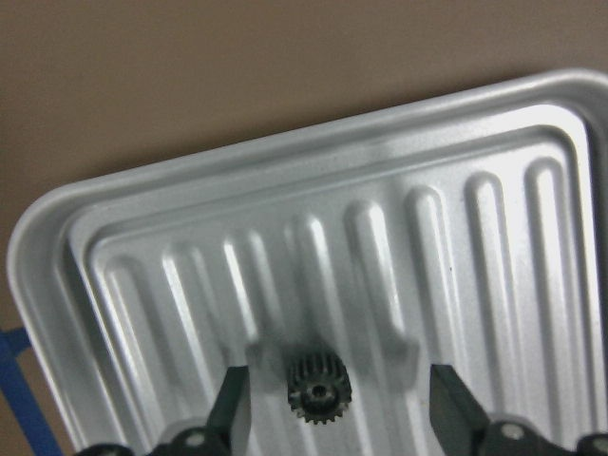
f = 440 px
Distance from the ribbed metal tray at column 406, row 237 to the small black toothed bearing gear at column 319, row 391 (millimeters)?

That's roughly 60 millimeters.

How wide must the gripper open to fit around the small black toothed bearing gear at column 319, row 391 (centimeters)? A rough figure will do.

I'd estimate 2 centimeters.

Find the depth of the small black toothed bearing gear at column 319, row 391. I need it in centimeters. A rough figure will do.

15 centimeters from the camera.

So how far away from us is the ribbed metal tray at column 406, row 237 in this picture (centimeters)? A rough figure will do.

It's 15 centimeters away.

